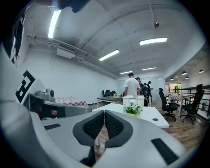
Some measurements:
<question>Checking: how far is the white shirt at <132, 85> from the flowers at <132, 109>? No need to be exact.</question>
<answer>approximately 4 ft</answer>
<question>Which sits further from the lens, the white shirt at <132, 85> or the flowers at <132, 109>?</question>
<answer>the white shirt</answer>
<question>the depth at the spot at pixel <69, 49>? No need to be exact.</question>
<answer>approximately 5 ft</answer>
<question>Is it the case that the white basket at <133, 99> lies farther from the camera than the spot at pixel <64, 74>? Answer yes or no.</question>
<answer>no</answer>
